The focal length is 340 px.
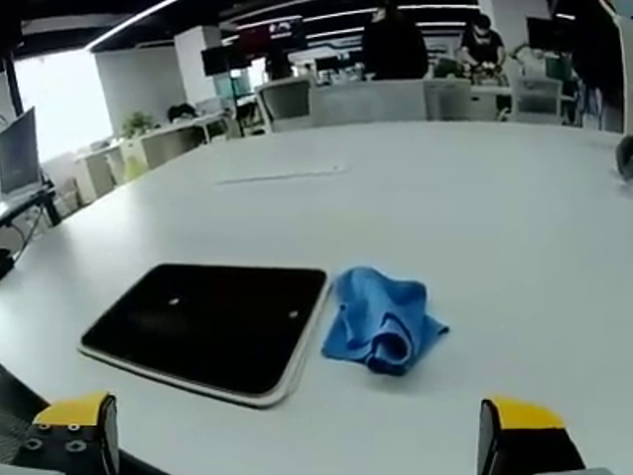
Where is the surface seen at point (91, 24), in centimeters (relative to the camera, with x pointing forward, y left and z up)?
(348.3, 324.8, 328.7)

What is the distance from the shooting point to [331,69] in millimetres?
5378

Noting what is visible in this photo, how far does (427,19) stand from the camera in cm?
504.4

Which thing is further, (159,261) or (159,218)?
(159,218)

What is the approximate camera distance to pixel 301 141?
1029mm

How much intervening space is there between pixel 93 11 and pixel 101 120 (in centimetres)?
195.1

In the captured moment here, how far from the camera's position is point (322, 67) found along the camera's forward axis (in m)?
5.325

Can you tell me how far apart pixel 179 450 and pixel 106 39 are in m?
6.469

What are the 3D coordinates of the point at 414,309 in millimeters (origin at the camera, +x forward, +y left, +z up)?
(226, -69, -49)

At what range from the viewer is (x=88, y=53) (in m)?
4.195

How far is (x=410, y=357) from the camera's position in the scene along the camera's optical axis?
7.66 inches

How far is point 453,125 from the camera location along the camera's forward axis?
101.2cm

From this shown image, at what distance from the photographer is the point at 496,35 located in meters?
3.154

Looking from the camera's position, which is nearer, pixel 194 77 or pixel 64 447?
pixel 64 447

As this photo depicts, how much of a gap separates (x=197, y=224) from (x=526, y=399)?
1.636 ft

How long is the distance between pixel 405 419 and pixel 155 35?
730.8cm

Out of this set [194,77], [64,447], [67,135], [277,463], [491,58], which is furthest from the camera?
[194,77]

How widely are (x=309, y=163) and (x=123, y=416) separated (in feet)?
2.109

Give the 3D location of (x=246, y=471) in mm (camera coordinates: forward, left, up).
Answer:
(158, 37, -134)

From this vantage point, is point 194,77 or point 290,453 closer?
point 290,453

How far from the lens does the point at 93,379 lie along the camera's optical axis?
23.2cm

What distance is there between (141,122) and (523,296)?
16.456ft

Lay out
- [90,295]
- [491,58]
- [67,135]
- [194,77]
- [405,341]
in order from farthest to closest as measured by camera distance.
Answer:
[194,77] > [67,135] > [491,58] > [90,295] > [405,341]
